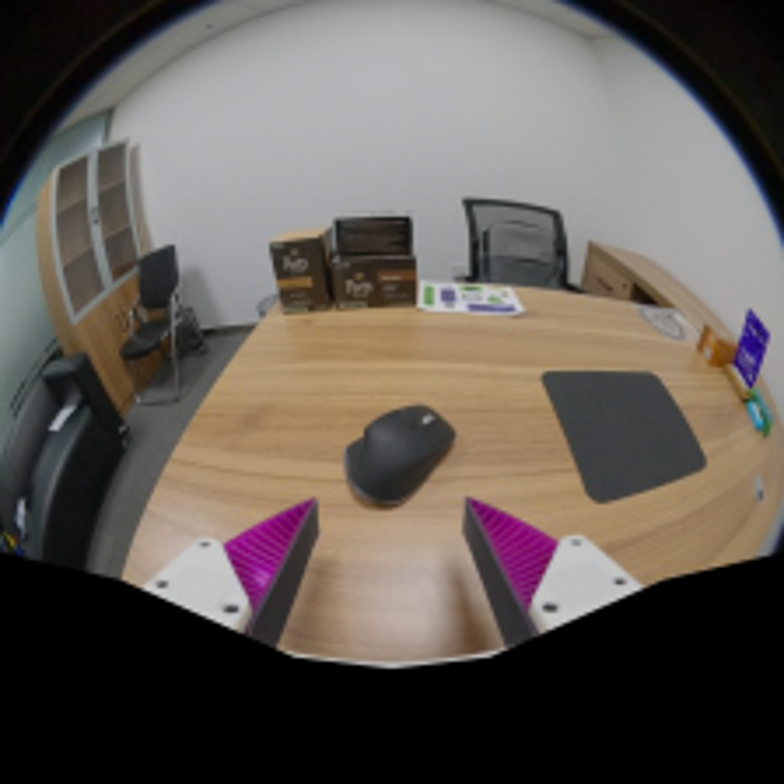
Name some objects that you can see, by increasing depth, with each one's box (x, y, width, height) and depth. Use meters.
black computer mouse: [343, 406, 112, 98]; 0.256 m
black mouse pad: [542, 371, 165, 133]; 0.297 m
dark brown box: [332, 214, 81, 42]; 0.467 m
dark brown box: [270, 228, 62, 87]; 0.480 m
dark brown box: [332, 256, 84, 52]; 0.513 m
black office chair: [462, 200, 119, 90]; 0.896 m
wooden cabinet: [581, 242, 87, 66]; 1.047 m
black office chair: [119, 245, 87, 161]; 1.360 m

